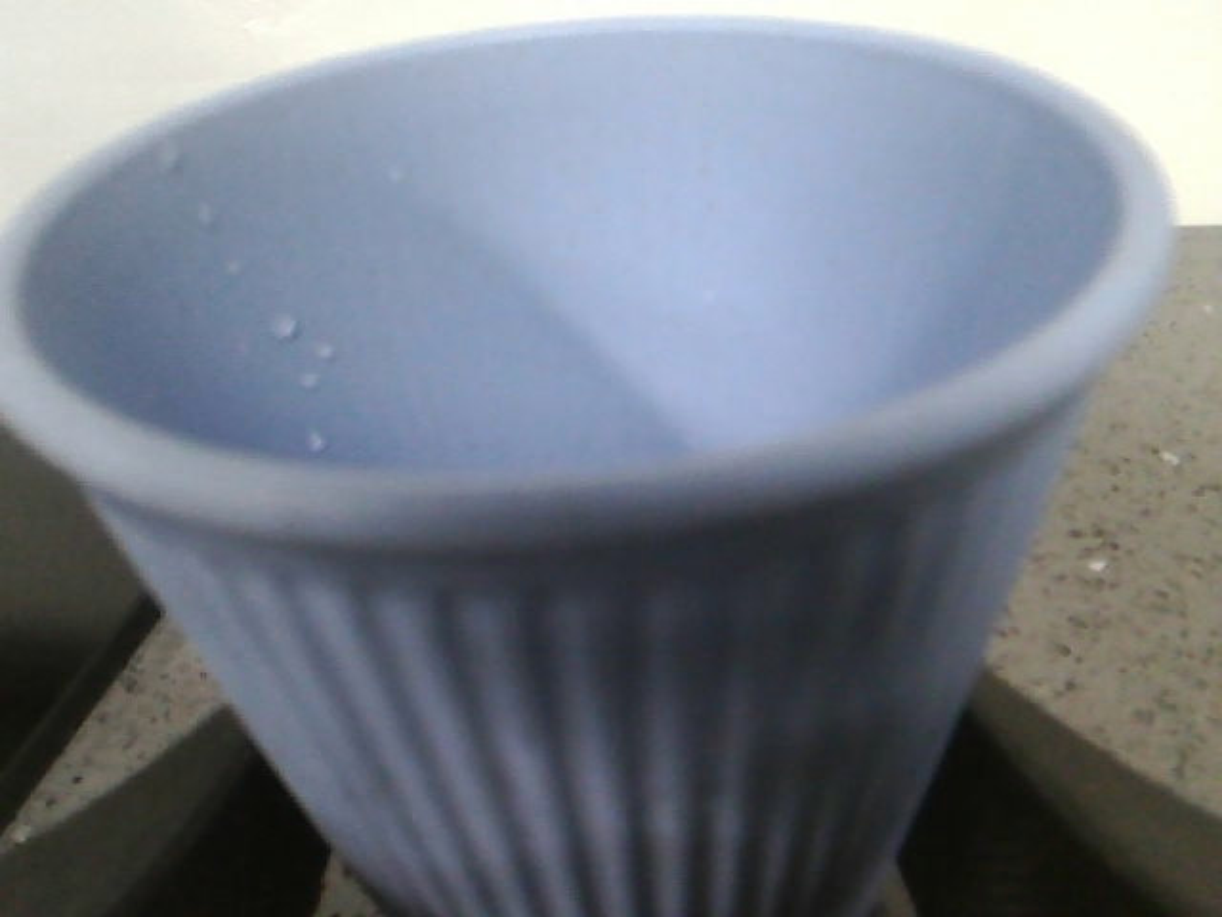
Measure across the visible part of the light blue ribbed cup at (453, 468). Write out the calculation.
Real size ≈ 5.6 cm
Opposite edges: (62, 468), (1056, 468)
Size in pixels = 1056 - 62 = 994 px
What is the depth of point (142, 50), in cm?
31.1
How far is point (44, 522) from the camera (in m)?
0.20
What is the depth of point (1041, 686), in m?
0.16
